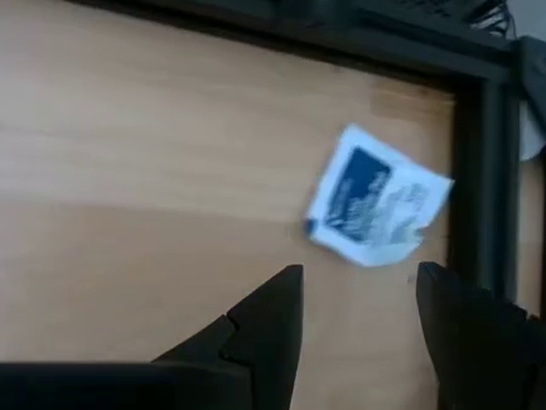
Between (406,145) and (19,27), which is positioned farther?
(406,145)

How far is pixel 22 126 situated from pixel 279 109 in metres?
0.081

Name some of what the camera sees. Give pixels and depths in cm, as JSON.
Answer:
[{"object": "white-and-blue packet", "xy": [375, 213], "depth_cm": 15.4}, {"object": "black frame rail", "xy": [488, 220], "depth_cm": 15.2}]

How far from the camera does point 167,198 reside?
14.0 centimetres

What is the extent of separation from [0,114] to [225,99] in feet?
0.218

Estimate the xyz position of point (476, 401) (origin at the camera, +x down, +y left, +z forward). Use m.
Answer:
(0.036, -0.037, 0.070)

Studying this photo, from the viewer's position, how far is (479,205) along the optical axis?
0.152 metres

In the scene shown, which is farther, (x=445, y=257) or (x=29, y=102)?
(x=445, y=257)

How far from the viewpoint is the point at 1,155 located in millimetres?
129

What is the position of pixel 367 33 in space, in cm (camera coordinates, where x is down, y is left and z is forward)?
(-6.1, -3.4, 14.2)

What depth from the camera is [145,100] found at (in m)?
0.140

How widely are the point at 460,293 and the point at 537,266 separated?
12.8 centimetres

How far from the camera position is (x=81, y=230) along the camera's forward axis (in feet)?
0.437

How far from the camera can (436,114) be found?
16.7cm

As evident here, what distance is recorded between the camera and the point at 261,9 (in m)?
0.132

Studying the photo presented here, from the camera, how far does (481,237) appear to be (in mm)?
151

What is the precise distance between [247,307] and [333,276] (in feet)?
0.259
